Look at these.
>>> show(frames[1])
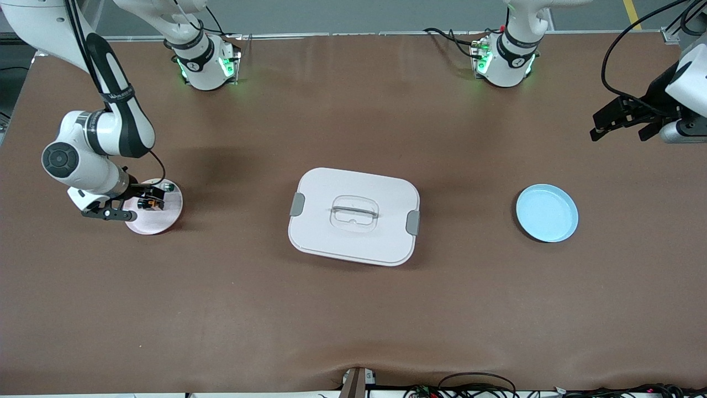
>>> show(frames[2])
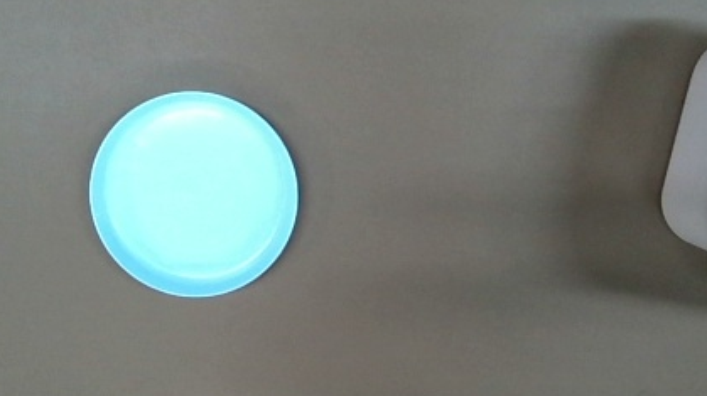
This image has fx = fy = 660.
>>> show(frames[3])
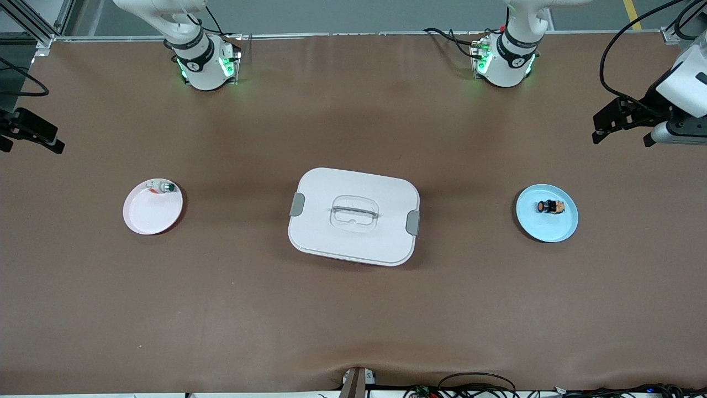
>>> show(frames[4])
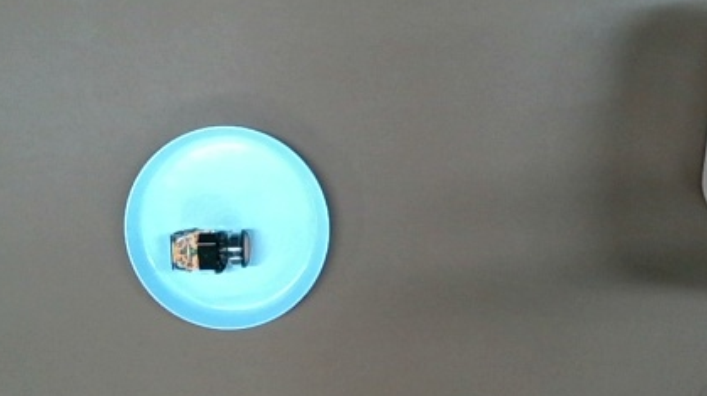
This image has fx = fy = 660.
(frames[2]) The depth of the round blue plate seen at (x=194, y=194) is 23.6 inches.
